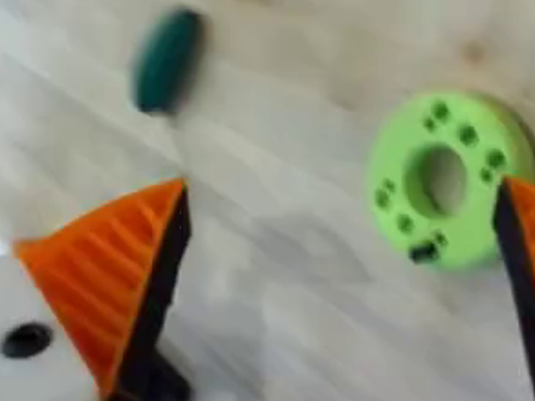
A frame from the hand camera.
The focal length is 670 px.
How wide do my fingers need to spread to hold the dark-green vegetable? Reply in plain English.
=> To grasp the dark-green vegetable, the gripper must open about 42 millimeters.
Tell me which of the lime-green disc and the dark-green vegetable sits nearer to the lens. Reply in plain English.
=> Between the lime-green disc and the dark-green vegetable, the one more in the foreground is the lime-green disc.
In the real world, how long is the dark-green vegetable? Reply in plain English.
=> Lengthwise, the dark-green vegetable comes in at around 84 millimeters.
